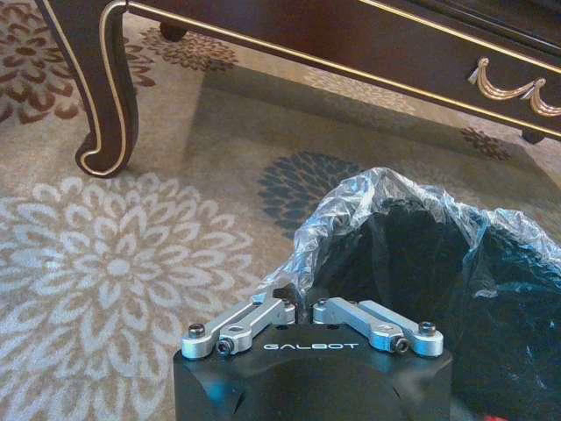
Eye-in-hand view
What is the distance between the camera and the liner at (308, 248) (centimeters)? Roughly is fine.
21 centimetres

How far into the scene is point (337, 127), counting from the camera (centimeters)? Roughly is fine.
106 centimetres

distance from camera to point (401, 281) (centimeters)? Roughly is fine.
27 centimetres

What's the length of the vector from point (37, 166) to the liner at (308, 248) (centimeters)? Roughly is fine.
62 centimetres

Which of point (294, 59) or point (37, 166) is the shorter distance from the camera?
point (294, 59)

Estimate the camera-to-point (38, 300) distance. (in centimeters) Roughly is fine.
47 centimetres

